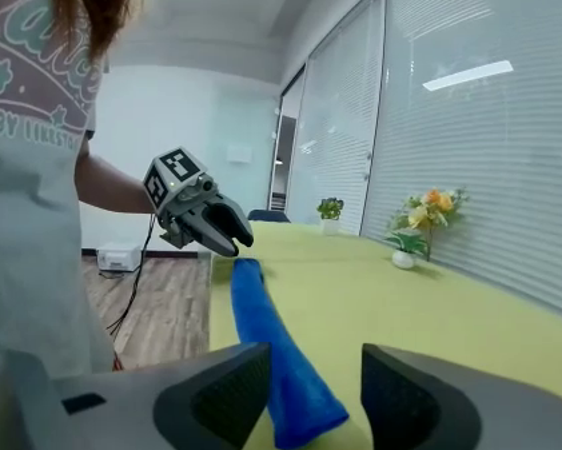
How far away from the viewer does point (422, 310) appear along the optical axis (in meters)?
0.237

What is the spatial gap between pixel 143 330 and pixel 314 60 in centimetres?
251.9

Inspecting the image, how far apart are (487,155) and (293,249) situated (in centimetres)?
60.6

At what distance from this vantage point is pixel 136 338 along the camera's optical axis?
1028 mm

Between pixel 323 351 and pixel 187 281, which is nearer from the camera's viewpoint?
pixel 323 351

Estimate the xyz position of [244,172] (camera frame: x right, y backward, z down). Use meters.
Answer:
(-0.465, -2.580, -0.666)

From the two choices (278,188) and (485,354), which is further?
(278,188)

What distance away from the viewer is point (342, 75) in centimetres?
111.3

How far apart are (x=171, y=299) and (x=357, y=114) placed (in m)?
1.863

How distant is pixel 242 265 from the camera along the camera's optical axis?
0.298 m

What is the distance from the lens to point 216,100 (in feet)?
7.760

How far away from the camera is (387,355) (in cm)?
6.9

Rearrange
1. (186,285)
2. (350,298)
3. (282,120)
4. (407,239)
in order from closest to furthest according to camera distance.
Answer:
(350,298) < (407,239) < (186,285) < (282,120)

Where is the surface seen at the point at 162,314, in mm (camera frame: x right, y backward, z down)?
(-894, -1323, 632)

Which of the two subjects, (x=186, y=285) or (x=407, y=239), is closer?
(x=407, y=239)

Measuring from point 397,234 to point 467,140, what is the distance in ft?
1.238

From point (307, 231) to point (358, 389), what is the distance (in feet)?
2.356

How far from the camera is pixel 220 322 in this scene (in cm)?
19.7

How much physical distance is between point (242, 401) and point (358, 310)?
213 mm

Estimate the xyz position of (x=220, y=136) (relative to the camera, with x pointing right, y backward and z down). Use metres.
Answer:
(-0.760, -2.441, -1.097)

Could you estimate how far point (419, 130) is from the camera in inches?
23.53

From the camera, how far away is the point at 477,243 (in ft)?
1.305

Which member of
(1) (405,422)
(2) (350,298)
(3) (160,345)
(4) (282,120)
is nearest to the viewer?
(1) (405,422)
